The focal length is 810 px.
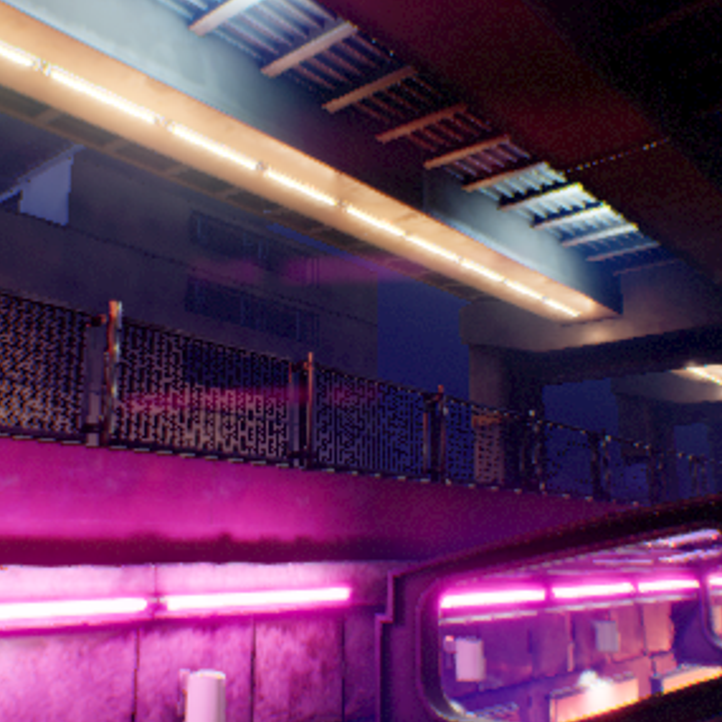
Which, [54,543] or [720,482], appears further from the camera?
[720,482]

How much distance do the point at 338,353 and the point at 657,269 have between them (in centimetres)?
1785

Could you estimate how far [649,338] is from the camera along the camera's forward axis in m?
27.2

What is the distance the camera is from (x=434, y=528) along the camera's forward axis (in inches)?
370

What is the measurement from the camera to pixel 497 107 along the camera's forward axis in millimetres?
14307

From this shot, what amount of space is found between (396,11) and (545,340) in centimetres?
1886

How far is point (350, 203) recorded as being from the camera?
18.3 m

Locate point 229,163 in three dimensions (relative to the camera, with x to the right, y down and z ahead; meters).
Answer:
(-2.72, -4.02, 16.16)

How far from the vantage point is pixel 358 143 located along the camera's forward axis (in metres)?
17.3

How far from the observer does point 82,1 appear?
39.9ft

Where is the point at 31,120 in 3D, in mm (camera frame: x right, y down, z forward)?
(-7275, -5305, 17159)

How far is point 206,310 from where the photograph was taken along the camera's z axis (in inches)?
1396

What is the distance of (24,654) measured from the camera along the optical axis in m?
5.36

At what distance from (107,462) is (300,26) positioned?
1077 cm

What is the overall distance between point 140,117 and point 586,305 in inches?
654

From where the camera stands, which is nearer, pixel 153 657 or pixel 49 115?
pixel 153 657

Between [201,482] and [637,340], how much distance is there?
2320 cm

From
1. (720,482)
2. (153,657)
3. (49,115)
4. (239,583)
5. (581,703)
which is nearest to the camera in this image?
(153,657)

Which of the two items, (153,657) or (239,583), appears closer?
(153,657)

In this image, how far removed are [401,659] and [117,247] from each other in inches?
1064

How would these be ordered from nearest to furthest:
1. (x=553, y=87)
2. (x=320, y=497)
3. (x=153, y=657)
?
1. (x=153, y=657)
2. (x=320, y=497)
3. (x=553, y=87)

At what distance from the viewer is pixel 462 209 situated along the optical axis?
20.4m

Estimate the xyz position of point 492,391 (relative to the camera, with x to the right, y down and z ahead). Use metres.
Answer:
(4.76, 1.08, 30.63)
